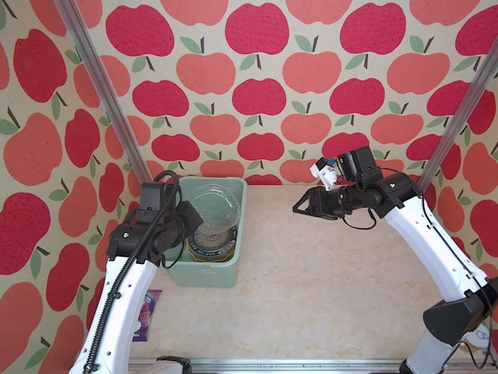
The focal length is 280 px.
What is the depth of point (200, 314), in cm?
89.1
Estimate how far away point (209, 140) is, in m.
1.09
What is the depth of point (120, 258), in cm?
44.4
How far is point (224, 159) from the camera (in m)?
1.17
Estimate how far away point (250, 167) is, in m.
1.20
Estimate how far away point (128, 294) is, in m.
0.42
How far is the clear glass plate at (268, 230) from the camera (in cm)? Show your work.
Opposite edges: (255, 242), (280, 217)
Real span ≈ 14.5 cm
Apparent span = √((280 − 255)² + (242 − 217)²) = 35 px
Depth = focal length × real span / apparent span = 280 × 14.5 / 35 = 116.0 cm
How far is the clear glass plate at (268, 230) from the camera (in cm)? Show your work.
Opposite edges: (256, 218), (280, 242)
Real span ≈ 13.8 cm
Apparent span = √((280 − 256)² + (242 − 218)²) = 34 px
Depth = focal length × real span / apparent span = 280 × 13.8 / 34 = 113.6 cm
